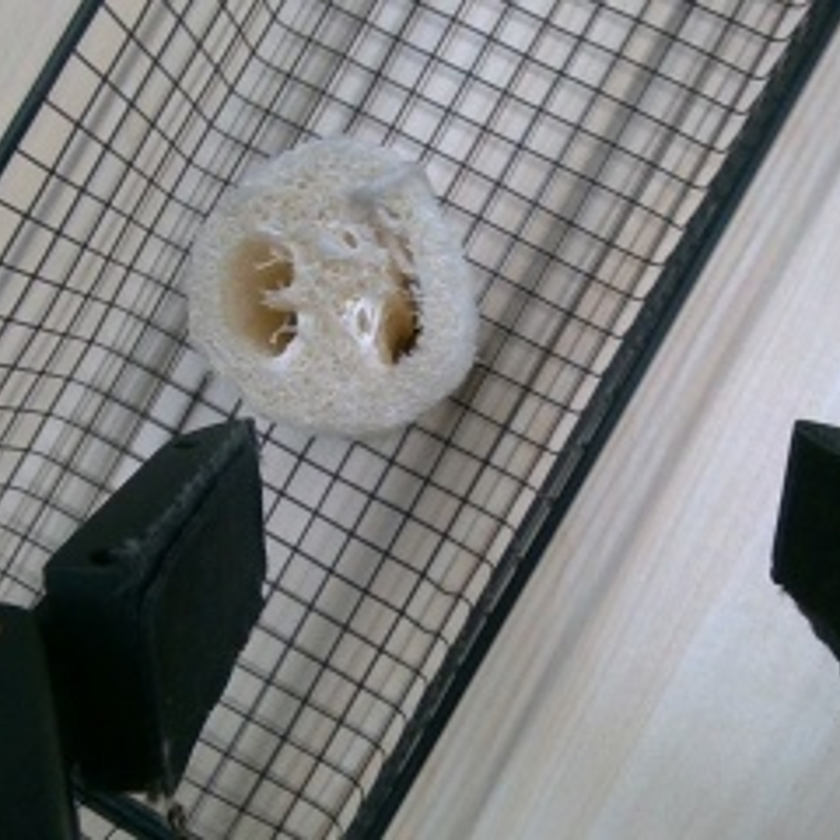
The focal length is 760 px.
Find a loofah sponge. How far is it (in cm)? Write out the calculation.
Location: (334, 316)
Opposite edges: (265, 167), (389, 429)
Span in the image = √((389 - 265)² + (429 - 167)²) = 290 px
Actual span ≈ 5.9 cm
Distance = focal length · actual span / span in the image = 760 · 5.9 / 290 = 15.5 cm
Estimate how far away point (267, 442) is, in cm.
23.7
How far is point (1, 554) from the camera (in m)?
0.241
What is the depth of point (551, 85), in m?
0.234
